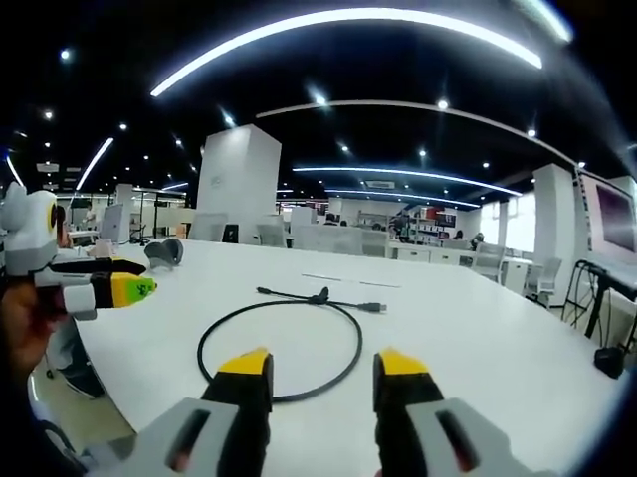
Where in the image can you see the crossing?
(316, 294)

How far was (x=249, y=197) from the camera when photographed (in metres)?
2.921

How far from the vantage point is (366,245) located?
234.6 centimetres

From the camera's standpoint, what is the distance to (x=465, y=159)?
335.0 cm

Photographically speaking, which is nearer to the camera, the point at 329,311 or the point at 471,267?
the point at 329,311

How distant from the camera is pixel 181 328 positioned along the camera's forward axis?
233 millimetres

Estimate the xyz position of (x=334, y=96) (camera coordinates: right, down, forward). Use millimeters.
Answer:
(198, -2162, 2301)

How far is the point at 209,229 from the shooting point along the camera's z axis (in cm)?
152.2

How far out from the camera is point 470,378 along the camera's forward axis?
156 mm

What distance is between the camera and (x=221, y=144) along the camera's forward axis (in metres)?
2.757

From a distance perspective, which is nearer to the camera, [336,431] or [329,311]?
[336,431]

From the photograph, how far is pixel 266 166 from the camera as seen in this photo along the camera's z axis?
319.2 centimetres

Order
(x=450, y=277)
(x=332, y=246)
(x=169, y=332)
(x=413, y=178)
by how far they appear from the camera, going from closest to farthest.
(x=169, y=332) → (x=450, y=277) → (x=332, y=246) → (x=413, y=178)

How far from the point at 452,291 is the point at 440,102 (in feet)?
8.599

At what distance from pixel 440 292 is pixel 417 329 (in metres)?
0.265

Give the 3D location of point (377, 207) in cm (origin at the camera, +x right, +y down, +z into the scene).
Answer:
(148.5, -120.1, 523.1)

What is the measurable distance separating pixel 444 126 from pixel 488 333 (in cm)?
362.6

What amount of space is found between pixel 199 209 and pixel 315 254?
111.20 inches
